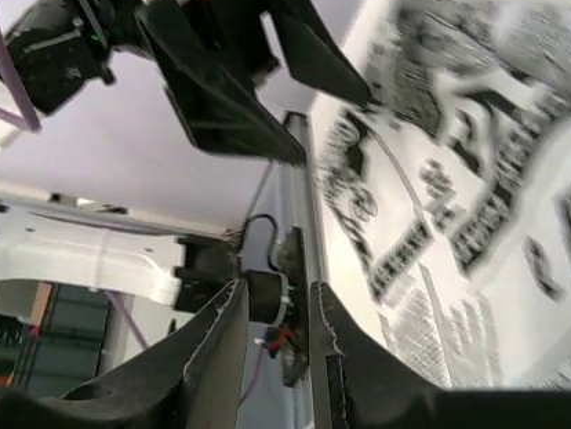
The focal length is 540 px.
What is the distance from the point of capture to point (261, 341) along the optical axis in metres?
0.740

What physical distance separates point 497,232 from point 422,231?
0.210 feet

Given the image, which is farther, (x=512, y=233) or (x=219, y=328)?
(x=512, y=233)

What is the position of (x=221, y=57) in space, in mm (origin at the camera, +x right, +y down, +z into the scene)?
(-38, -93, 325)

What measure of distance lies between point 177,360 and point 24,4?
2.416 ft

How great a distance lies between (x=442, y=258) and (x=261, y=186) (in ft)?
2.163

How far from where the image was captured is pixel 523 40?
1.035 feet

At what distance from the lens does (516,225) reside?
0.895 ft

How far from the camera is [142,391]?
0.238 feet

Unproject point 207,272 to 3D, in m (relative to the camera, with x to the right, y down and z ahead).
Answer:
(-0.087, 0.065, 0.607)

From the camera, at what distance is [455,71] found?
0.353 m

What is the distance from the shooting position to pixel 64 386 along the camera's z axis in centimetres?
241.7

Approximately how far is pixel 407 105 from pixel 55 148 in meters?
0.663

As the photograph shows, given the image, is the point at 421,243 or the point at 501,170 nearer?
the point at 501,170

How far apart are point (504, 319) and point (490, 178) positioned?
8.0cm

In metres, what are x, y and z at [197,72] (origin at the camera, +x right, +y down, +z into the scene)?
(-0.050, -0.082, 0.316)

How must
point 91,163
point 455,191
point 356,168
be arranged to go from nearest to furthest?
point 455,191 → point 356,168 → point 91,163

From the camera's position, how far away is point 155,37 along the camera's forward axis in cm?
31.0

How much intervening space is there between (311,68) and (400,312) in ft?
0.581

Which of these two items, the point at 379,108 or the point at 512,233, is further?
the point at 379,108

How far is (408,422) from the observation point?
0.137ft

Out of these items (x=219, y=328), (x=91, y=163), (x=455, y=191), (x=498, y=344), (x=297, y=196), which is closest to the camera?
(x=219, y=328)

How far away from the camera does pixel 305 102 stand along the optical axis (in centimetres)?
84.1
